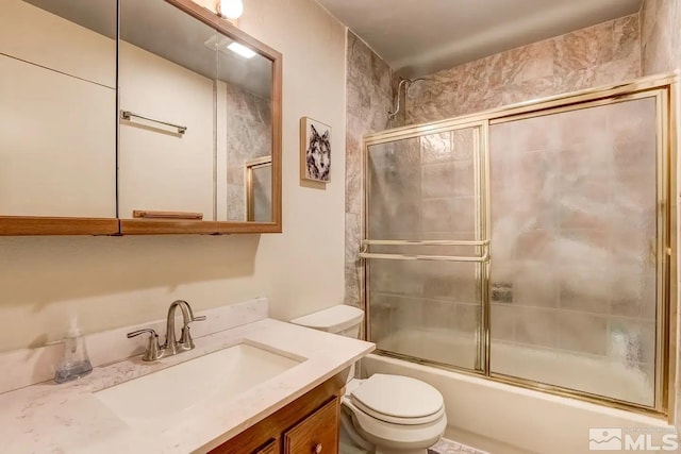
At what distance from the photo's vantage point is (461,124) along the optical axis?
6.02 feet

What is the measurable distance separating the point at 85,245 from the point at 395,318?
5.61 ft

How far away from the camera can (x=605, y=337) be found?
4.89 ft

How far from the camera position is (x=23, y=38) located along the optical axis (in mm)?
804

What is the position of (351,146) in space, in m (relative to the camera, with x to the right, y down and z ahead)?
(0.07, -0.53, 2.08)

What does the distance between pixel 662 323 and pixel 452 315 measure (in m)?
0.89

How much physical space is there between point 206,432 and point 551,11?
2561mm

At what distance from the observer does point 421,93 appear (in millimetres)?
2652

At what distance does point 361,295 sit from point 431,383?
26.2 inches

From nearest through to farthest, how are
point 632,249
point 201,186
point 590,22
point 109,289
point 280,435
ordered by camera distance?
point 280,435 → point 109,289 → point 201,186 → point 632,249 → point 590,22

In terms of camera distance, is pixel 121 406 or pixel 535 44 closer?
pixel 121 406

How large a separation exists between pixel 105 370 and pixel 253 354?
42cm

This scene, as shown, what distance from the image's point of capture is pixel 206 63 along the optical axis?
1.18 meters

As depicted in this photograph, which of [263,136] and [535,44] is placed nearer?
[263,136]

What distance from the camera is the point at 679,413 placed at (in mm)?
1286

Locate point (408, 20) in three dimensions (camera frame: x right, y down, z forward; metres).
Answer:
(0.41, -1.27, 1.94)

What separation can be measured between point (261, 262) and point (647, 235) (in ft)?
5.59

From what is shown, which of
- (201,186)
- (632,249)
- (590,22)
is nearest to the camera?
(201,186)

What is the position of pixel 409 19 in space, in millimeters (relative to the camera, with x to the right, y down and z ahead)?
(419, -1268, 1933)

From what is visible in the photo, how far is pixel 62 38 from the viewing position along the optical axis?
2.84 feet

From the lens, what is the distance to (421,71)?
258 cm

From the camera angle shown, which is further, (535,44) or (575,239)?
(535,44)

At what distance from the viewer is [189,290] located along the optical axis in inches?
45.8
